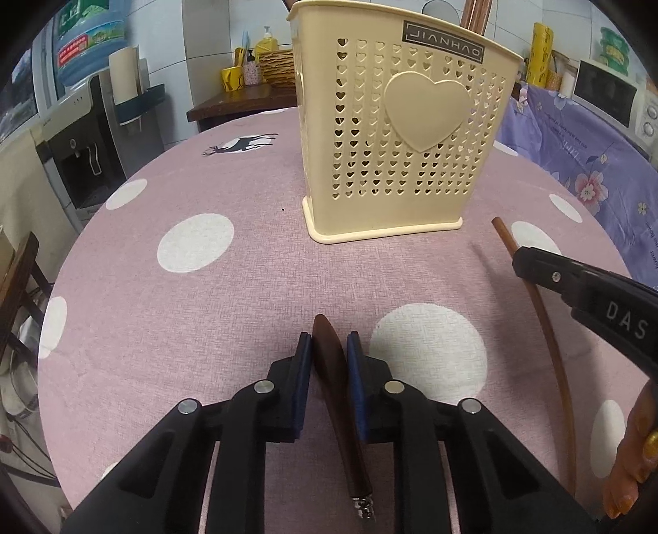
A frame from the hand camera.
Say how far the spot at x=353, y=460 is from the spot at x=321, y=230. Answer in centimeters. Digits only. 14.2
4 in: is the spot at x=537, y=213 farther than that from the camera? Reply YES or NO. YES
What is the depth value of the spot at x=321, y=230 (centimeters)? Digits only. 17.4
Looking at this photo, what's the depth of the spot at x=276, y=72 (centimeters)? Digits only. 55.6
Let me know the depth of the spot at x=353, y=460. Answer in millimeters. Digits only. 89
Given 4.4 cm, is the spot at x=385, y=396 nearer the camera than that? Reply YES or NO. NO
